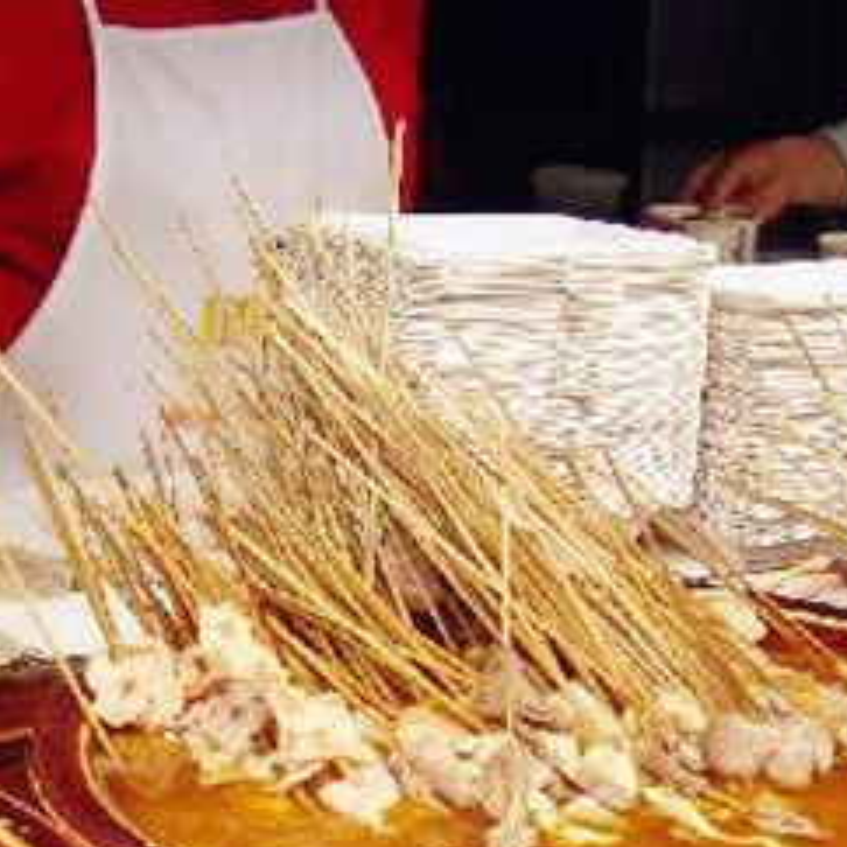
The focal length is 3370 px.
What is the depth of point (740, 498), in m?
2.152
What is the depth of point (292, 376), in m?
1.462
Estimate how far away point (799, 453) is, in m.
2.132
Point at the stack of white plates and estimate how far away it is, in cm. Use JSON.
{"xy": [540, 323], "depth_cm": 207.1}
